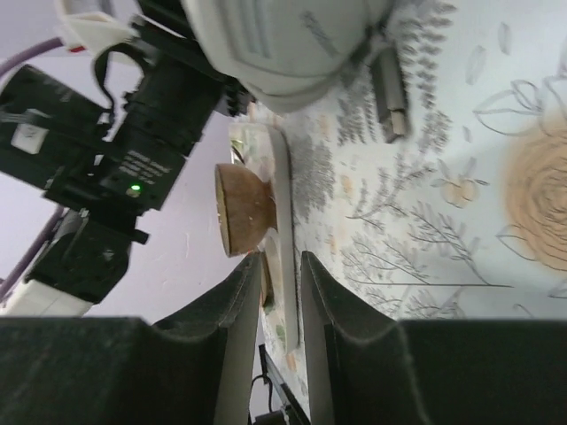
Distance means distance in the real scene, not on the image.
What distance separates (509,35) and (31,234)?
89.9 centimetres

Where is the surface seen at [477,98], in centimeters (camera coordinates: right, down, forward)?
(7.1, -4.3, 12.6)

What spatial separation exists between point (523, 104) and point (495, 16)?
0.03 metres

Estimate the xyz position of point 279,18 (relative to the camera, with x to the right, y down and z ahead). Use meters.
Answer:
(-0.002, -0.083, 0.144)

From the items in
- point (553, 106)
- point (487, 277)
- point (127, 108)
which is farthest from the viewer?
point (127, 108)

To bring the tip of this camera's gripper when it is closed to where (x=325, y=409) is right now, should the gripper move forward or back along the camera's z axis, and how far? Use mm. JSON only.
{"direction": "back", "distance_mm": 77}

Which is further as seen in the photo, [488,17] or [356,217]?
[356,217]

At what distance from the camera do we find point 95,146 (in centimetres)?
24.2

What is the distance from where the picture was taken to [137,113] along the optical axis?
253mm

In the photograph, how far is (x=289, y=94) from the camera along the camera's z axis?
193 mm

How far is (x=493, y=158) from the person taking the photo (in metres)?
0.12

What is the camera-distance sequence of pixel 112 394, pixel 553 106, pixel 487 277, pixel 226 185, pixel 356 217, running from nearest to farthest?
1. pixel 112 394
2. pixel 553 106
3. pixel 487 277
4. pixel 356 217
5. pixel 226 185

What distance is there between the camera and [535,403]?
29 millimetres

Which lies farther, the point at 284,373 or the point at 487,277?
the point at 284,373

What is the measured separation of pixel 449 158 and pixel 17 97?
0.25 metres

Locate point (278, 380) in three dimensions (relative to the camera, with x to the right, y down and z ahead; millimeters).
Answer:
(-10, 311, 658)

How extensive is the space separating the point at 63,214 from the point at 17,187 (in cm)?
60.1

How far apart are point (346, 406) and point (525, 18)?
0.12 meters

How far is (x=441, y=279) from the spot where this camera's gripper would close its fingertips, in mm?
75

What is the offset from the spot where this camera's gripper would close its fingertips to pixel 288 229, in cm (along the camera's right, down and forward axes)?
(0.7, -0.4, 25.8)

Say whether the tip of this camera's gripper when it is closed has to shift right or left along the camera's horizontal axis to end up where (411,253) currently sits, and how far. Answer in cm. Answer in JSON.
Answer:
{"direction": "right", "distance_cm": 6.8}

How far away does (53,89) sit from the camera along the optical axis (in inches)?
8.86

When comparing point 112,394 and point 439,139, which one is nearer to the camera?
point 112,394

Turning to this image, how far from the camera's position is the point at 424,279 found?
0.17 metres

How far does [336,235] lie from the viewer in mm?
281

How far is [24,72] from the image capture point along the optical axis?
21.6cm
